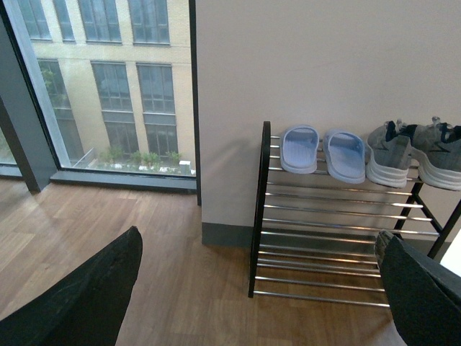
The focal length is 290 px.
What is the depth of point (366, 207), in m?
0.904
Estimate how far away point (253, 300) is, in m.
0.923
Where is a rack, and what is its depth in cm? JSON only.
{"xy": [303, 254], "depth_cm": 101.8}
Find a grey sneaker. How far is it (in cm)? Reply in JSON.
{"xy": [436, 143], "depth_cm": 57.7}
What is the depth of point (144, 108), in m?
1.331
